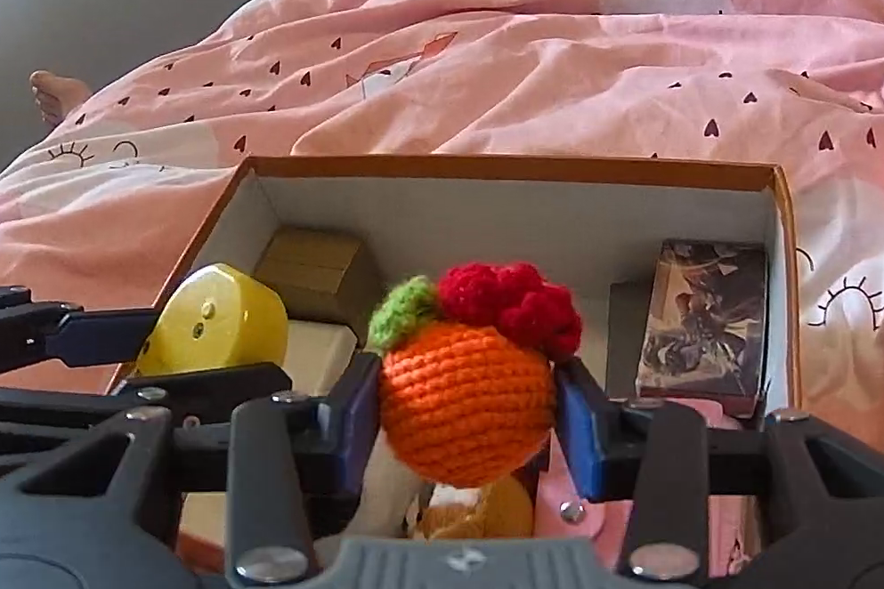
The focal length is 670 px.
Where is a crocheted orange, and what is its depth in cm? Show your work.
Location: (469, 345)
Edges: (465, 265), (496, 480)
Size in pixels = sqrt((496 - 465)^2 + (480 - 265)^2) = 217 px
Real size: about 4.6 cm
Distance = focal length * real size / size in pixels = 670 * 4.6 / 217 = 14.2 cm
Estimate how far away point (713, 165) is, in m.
0.305
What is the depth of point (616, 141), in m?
0.435
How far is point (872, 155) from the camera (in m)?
0.386
